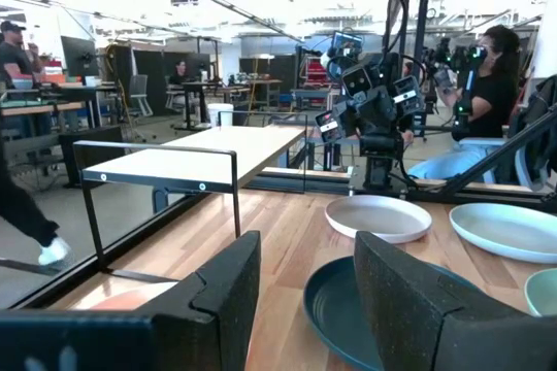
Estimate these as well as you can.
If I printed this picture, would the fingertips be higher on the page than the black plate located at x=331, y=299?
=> yes
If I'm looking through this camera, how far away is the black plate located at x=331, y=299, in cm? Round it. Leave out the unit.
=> 38
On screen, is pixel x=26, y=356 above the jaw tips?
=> no
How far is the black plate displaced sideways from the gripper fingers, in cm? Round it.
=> right: 5
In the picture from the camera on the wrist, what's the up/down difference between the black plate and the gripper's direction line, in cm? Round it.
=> down: 20
